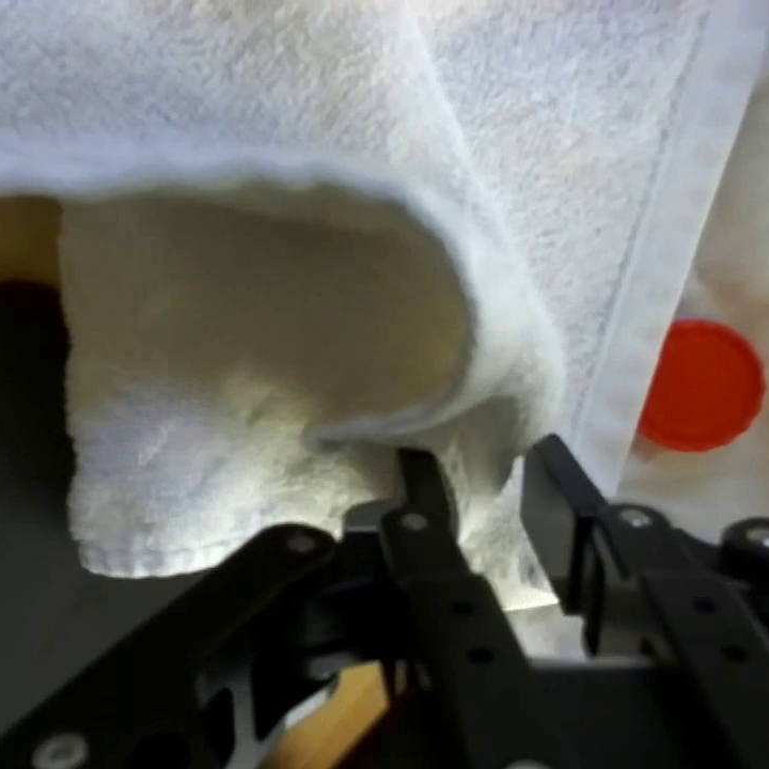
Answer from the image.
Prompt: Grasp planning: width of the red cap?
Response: approx. 2.6 cm

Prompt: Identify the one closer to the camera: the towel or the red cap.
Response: the towel

